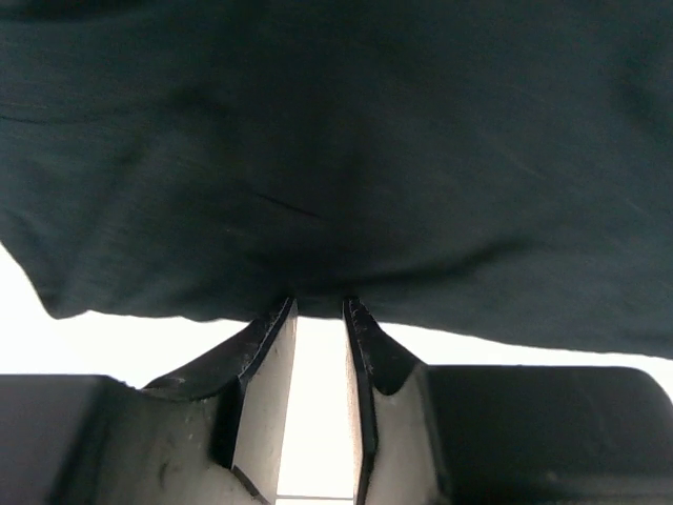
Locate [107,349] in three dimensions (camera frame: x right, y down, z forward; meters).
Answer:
(-0.089, 0.036, 0.161)

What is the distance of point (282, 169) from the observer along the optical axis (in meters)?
0.119

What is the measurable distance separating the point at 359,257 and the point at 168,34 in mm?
83

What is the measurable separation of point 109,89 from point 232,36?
0.118 ft

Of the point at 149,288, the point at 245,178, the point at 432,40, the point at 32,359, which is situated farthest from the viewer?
the point at 32,359

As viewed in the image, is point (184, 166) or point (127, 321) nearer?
point (184, 166)

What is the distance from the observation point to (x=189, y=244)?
0.432ft

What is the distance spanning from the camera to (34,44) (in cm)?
9.9

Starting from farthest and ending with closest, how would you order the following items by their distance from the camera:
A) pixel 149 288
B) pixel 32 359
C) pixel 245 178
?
pixel 32 359, pixel 149 288, pixel 245 178

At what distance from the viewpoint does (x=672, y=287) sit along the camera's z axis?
0.150m

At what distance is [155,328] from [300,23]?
4.59 inches

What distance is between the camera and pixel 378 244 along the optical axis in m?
0.135

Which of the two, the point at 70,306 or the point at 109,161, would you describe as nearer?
the point at 109,161

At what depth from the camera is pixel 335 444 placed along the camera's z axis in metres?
0.230

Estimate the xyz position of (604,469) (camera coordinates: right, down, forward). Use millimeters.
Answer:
(20, 15, 30)

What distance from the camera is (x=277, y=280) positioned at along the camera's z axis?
14.4 cm

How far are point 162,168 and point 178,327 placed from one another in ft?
0.212

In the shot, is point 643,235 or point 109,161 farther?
point 643,235

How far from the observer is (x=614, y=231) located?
136 mm

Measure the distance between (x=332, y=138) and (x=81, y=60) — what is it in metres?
0.066

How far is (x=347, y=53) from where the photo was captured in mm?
99

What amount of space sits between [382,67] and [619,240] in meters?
0.101

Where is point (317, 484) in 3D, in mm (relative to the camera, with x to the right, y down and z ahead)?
(-10, 145, 263)
